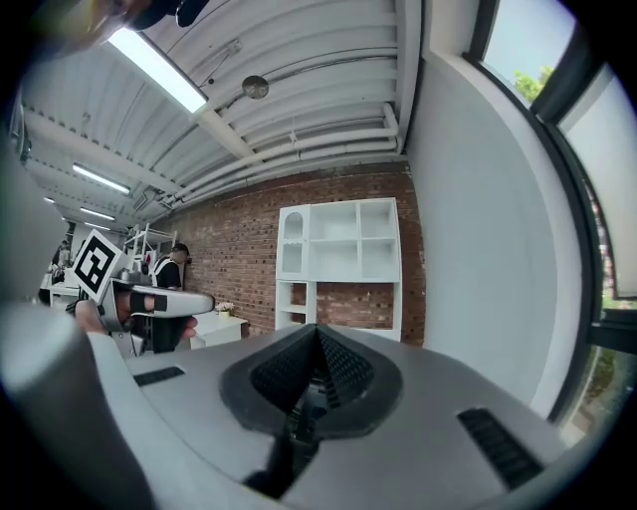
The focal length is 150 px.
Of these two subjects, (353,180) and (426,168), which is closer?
(426,168)

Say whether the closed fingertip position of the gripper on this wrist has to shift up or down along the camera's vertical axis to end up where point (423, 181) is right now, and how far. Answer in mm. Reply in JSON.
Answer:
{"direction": "up", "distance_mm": 665}

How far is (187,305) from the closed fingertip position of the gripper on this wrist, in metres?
0.150

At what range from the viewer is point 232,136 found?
1.321m

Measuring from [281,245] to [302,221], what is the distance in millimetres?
286

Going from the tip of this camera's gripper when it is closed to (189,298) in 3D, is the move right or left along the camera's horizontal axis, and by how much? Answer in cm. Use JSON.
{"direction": "left", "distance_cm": 14.6}

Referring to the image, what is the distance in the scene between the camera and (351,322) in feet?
4.293

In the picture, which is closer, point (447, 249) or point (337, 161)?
point (447, 249)

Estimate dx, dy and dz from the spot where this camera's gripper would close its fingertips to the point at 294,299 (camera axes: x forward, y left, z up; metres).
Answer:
(1.359, 0.250, -0.429)

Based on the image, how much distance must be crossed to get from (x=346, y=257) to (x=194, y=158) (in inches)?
101.53

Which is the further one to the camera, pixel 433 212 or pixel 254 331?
pixel 254 331

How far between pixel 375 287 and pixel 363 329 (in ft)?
1.315

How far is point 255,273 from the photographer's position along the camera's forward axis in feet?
5.451

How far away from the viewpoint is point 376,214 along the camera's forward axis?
1.284 metres

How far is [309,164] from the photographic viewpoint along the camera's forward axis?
60.12 inches

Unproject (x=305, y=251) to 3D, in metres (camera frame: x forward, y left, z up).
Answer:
(1.188, 0.115, 0.001)

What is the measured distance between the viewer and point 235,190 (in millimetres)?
1987

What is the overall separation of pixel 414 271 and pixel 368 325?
647mm

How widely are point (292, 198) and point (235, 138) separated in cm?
100.7

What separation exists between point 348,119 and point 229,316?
262.4 centimetres

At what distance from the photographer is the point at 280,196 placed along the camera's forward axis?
1732 millimetres

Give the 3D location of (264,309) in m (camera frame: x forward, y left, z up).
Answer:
(1.561, 0.618, -0.645)

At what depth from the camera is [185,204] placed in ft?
7.347

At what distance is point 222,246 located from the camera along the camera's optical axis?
1.879 metres

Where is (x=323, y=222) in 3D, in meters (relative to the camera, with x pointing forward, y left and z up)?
(1.403, -0.042, 0.275)
